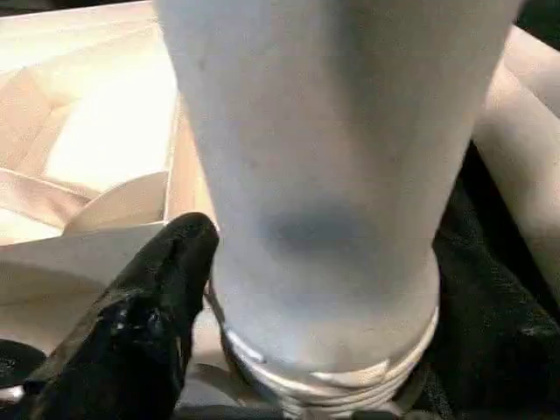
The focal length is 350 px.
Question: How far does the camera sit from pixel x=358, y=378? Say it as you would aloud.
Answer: Eight centimetres.

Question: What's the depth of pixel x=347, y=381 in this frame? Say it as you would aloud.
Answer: Seven centimetres.

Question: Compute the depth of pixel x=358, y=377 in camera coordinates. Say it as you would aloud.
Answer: Eight centimetres.

